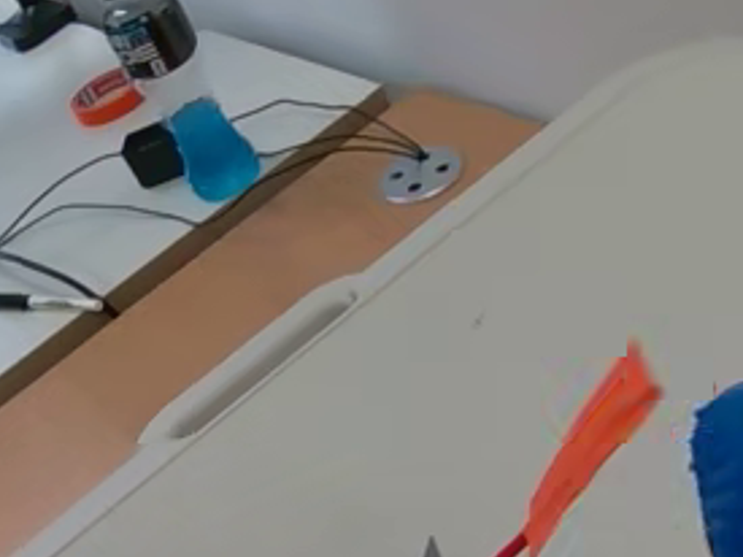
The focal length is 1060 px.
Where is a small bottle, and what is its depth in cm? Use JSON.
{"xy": [147, 28], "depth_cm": 88.9}
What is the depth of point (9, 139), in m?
1.29
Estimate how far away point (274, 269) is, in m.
0.92
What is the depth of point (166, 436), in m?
0.45
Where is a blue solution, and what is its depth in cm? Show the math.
Position in the image: (220, 163)
Opposite edges: (185, 105), (239, 195)
Size in the image = sqrt((239 - 185)^2 + (195 - 105)^2) = 105 px
Real size: about 9.8 cm
Distance = focal length * real size / size in the image = 1060 * 9.8 / 105 = 98.9 cm
